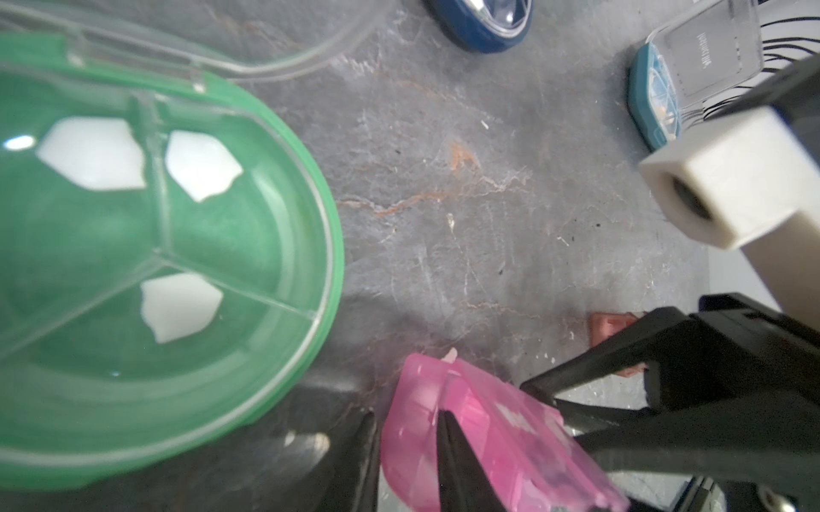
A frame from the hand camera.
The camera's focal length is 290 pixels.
The TCP reaches the round green box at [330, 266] after a tool-frame translation of 0.02 metres left, 0.05 metres up and 0.00 metres forward.
